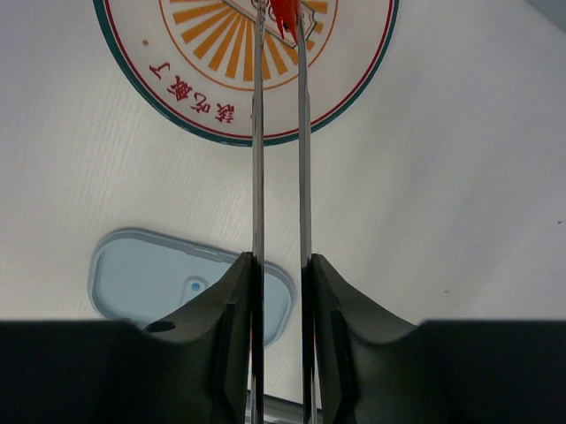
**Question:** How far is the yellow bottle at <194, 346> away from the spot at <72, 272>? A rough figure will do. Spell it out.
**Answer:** not found

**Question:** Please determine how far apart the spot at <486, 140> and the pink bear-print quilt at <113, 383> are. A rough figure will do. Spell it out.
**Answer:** pink bear-print quilt not found

